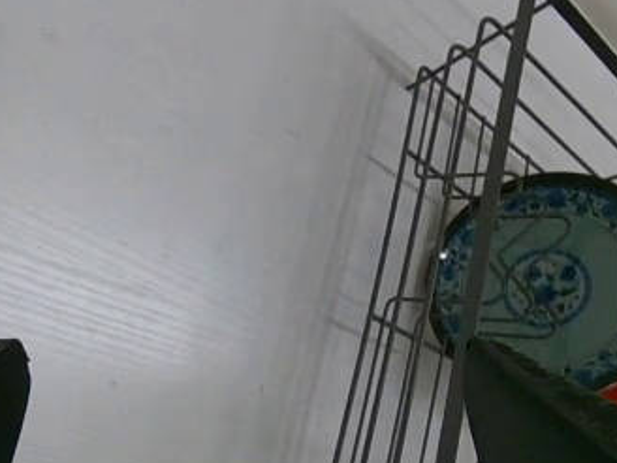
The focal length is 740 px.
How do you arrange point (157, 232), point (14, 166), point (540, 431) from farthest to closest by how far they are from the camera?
point (157, 232), point (14, 166), point (540, 431)

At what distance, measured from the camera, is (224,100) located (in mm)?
398

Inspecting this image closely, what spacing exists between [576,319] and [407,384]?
0.111 m

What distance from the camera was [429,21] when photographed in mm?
530

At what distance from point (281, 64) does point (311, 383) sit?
18.3 cm

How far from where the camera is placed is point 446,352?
0.495 m

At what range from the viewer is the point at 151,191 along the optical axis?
14.20 inches

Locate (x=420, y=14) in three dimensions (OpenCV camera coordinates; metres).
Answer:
(0.077, -0.150, 0.524)

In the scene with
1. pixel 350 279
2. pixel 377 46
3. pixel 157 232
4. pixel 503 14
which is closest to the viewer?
pixel 157 232

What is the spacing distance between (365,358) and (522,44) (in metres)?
0.199

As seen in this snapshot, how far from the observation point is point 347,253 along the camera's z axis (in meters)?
0.449

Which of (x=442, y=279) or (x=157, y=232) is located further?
(x=442, y=279)

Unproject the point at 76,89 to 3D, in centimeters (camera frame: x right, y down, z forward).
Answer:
(-10.8, -6.6, 33.9)

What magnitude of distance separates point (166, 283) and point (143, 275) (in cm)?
1.3

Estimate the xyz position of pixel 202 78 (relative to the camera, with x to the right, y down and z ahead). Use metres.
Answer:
(-0.056, -0.080, 0.389)

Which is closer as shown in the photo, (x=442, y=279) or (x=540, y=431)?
(x=540, y=431)

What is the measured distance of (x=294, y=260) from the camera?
0.420 metres

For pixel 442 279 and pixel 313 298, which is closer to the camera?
pixel 313 298

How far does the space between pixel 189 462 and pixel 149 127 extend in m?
0.167

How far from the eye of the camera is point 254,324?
1.298 feet

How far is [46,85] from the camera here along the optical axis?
0.329 m

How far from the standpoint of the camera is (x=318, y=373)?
1.388ft

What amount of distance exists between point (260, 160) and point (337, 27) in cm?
11.1
